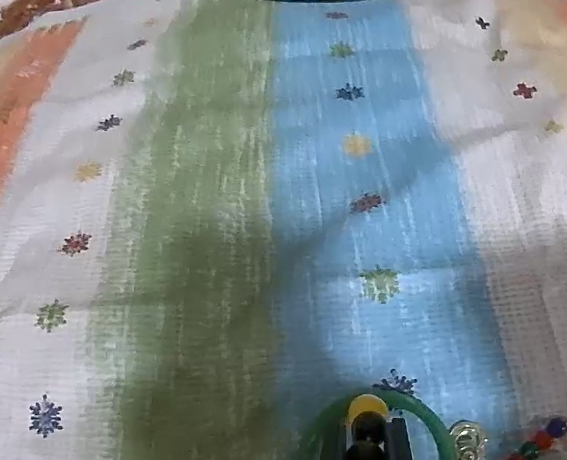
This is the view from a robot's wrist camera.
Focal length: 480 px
Q1. What's the length of the vector from the point at (234, 68) to the point at (184, 111) in millimeters? Answer in JSON.
A1. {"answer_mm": 63}

Q2. depth of the point at (100, 129)
I need it in millimeters. Answer in JSON.
A2. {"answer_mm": 364}

Q3. Seen from the camera, which is farther off, the point at (418, 421) or the point at (234, 68)? Answer in JSON.
A3. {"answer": "point at (234, 68)"}

Q4. Tell me the distance between the camera and the point at (452, 289). I need it in millimeters. Answer in JSON.
A4. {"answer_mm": 245}

Q5. Tell me the distance between the camera and the point at (286, 149). I need it in millimeters. Answer in JSON.
A5. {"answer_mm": 325}

Q6. Guess how far the point at (33, 286) is from the lens. I need it in millimeters. Answer in JSON.
A6. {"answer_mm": 278}

Q7. What's the distance to the point at (184, 111) from the camera position in millimeters? Answer in JSON.
A7. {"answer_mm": 362}

